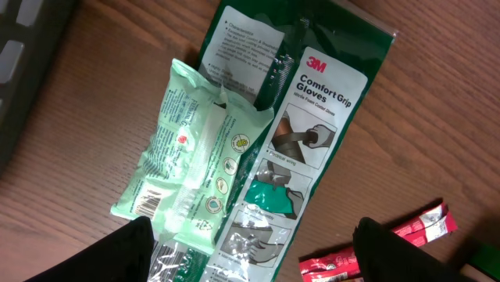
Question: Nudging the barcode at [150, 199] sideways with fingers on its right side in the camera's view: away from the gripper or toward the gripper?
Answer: Away from the gripper

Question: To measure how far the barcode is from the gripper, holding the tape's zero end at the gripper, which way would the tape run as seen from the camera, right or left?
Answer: Left

